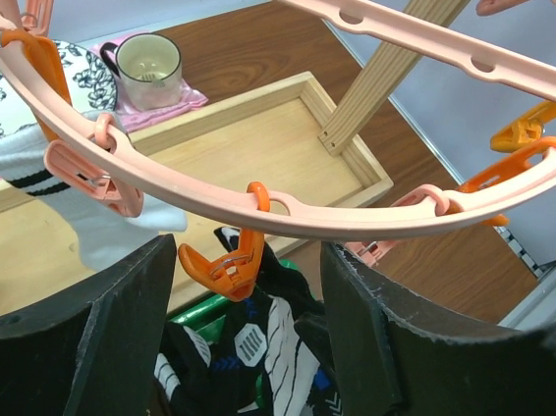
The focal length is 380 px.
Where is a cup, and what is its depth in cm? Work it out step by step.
Position in the image: (146, 62)
Edges: (135, 36), (154, 108)
Size in the image = √((154 − 135)² + (108 − 36)²) = 74 px
True size ≈ 10.6 cm
Depth = focal length × true size ÷ size in the image = 380 × 10.6 ÷ 74 = 54.4 cm
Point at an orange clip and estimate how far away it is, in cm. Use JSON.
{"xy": [39, 48], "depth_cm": 12.7}
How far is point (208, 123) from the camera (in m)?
0.578
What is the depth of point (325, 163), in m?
0.618
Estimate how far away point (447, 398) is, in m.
0.053
